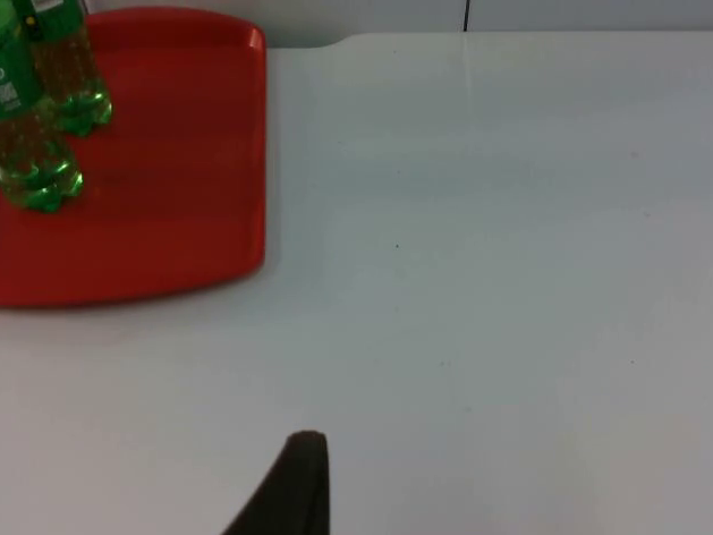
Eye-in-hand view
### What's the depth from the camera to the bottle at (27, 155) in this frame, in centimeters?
53.0 cm

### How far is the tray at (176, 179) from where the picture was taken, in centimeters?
58.7 cm

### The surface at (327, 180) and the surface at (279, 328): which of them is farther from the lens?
The surface at (327, 180)

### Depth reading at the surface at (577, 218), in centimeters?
54.8 cm

